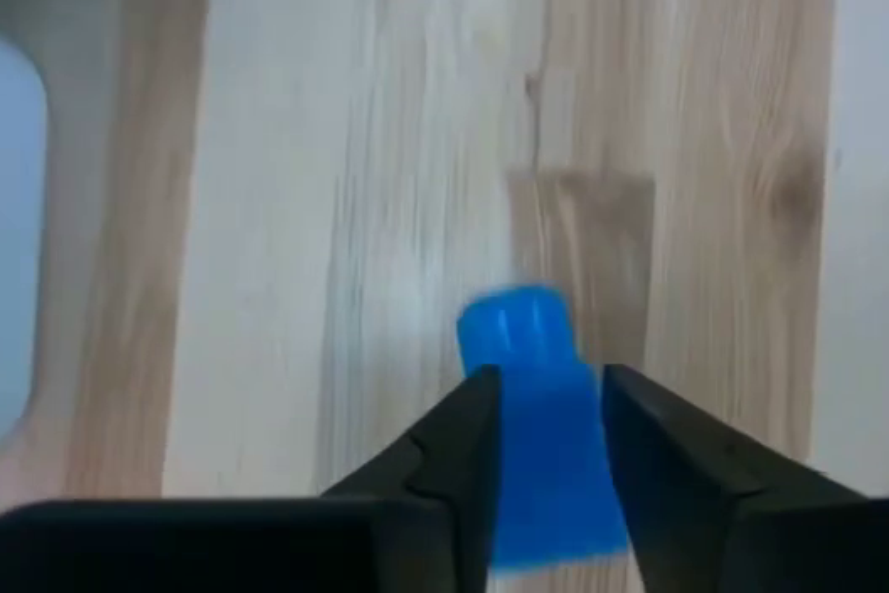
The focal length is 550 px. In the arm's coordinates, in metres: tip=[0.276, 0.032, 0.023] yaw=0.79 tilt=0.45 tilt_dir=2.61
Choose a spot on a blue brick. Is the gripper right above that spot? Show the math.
Blue brick: at (536, 415)
Spot straight below the gripper: (560, 387)
Error right in the image ≈ -0.005 m
Error up in the image ≈ -0.005 m
Image right, in the arm's axes = (cos(yaw), sin(yaw)) = (cos(0.79), sin(0.79)) = (0.704, 0.710)
Image up, in the arm's axes = (-sin(yaw), cos(yaw)) = (-0.710, 0.704)
Move = error right × image right + error up × image up = -0.005 × (0.704, 0.710) + (-0.005) × (-0.710, 0.704) = (0.000, -0.007) m
Target = tip + move = (0.276, 0.032) + (0.000, -0.007) = (0.276, 0.025) m
Distance to move = √(0.000² + (-0.007)²) = 0.007 m
Lined up (within 0.02 m)? 0.007 < 0.02, so yes
